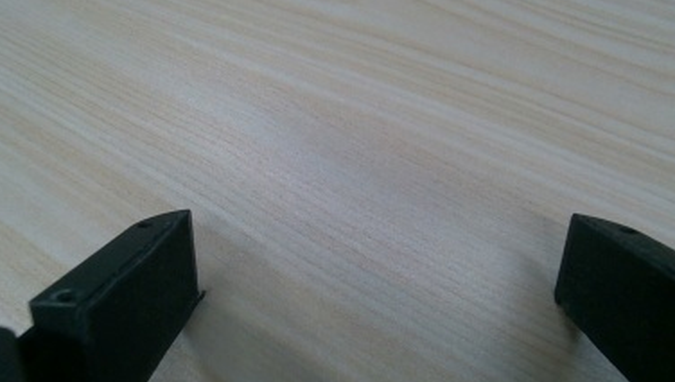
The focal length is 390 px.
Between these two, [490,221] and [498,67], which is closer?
[490,221]

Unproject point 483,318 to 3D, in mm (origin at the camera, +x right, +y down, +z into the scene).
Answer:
(36, 31, 95)

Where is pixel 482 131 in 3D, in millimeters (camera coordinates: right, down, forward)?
(45, -18, 121)

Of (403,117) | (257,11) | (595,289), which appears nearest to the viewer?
(595,289)

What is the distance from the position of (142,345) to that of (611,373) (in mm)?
101

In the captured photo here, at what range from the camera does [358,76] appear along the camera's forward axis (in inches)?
5.20

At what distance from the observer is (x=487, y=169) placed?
115 millimetres

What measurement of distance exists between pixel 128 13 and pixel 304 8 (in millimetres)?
67

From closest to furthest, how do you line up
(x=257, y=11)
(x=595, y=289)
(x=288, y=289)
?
(x=595, y=289), (x=288, y=289), (x=257, y=11)

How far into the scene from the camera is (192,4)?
150 millimetres

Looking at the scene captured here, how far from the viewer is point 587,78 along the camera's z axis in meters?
0.132

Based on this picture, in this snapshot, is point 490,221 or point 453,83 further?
point 453,83

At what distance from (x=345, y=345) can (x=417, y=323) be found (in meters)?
0.018

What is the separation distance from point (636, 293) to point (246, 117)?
107 millimetres

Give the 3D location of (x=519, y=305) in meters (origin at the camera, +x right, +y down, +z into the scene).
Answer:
(0.045, 0.029, 0.096)

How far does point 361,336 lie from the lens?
0.304ft

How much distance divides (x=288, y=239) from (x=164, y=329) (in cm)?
4.0

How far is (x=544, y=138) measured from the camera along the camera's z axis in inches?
4.72

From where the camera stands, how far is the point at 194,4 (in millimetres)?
150

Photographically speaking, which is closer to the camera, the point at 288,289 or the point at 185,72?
the point at 288,289

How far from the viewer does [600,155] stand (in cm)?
11.7

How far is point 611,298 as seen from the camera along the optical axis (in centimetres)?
7.1
